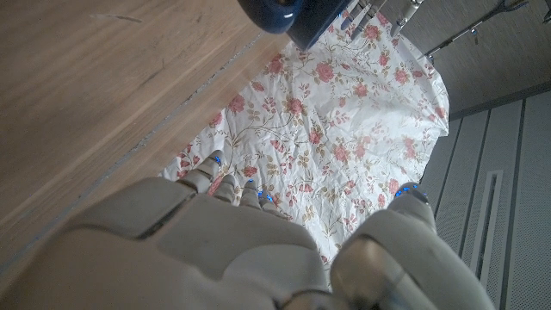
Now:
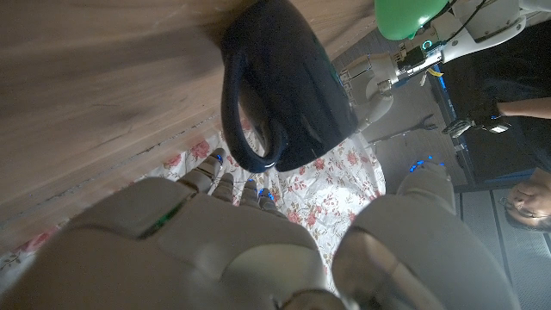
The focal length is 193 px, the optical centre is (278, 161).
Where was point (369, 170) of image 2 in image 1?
[425, 86]
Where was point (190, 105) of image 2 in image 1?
[208, 31]
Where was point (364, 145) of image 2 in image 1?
[416, 56]
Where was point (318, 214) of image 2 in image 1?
[367, 145]
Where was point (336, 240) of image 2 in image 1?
[391, 168]
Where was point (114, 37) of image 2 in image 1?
out of view
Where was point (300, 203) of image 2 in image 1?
[346, 137]
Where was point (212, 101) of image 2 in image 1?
[228, 25]
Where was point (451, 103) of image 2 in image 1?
out of view
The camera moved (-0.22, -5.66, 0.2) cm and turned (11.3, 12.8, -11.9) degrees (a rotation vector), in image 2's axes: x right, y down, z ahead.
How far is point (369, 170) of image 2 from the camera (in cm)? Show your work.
In image 1: (425, 86)
Lens distortion: small, but non-square pixels can throw off triangulation
Estimated depth ≈ 113.8 cm
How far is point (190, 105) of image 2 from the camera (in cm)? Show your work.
In image 1: (208, 31)
Lens distortion: small, but non-square pixels can throw off triangulation
Estimated depth ≈ 24.0 cm
